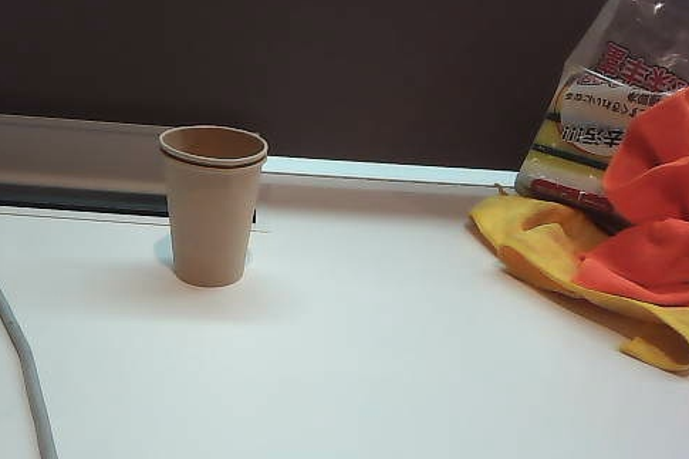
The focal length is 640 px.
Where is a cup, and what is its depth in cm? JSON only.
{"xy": [213, 161], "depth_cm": 41.0}
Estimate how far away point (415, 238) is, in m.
0.569
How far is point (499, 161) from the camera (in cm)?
66.1
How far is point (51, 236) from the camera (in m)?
0.522
